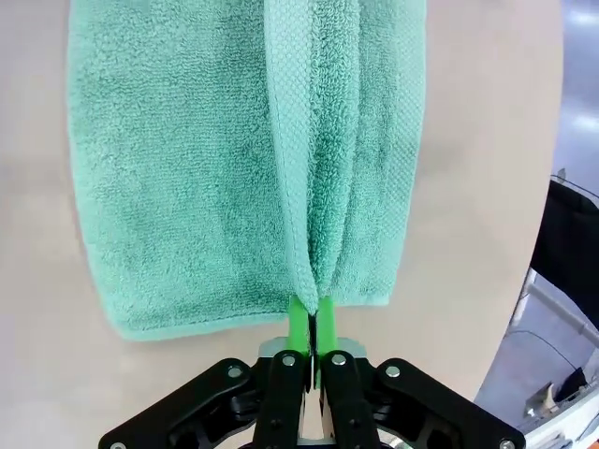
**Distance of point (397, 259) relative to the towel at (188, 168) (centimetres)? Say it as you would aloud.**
Twelve centimetres

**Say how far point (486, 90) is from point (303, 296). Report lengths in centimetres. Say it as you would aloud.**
Sixteen centimetres

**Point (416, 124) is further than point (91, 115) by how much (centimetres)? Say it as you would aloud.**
Four centimetres

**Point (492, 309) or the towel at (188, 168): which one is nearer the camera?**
The towel at (188, 168)

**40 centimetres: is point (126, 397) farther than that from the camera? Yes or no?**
No

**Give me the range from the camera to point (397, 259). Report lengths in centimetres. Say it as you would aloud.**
Nineteen centimetres

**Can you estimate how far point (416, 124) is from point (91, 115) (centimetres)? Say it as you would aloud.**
Sixteen centimetres

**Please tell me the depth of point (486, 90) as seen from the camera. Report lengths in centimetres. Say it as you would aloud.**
Seventeen centimetres

